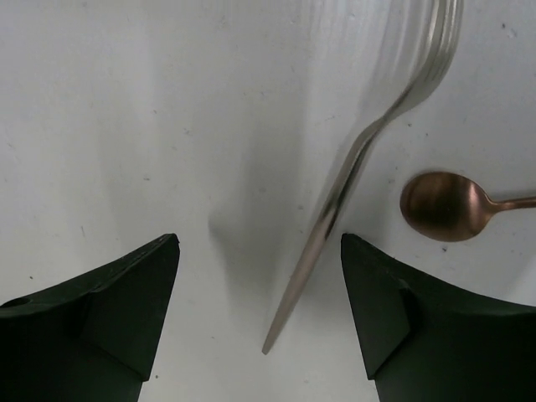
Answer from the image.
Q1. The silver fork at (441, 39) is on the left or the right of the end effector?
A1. Pretty sure it's right.

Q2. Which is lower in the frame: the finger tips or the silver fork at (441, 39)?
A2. The finger tips are lower in the frame.

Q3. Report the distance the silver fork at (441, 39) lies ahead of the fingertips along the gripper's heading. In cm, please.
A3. Around 2.0 centimeters to go.

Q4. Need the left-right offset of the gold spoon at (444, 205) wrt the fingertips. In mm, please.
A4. Best guess: 71 millimeters to the right.

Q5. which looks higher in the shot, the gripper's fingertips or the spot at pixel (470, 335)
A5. In the shot, the gripper's fingertips appear higher than the spot at pixel (470, 335).

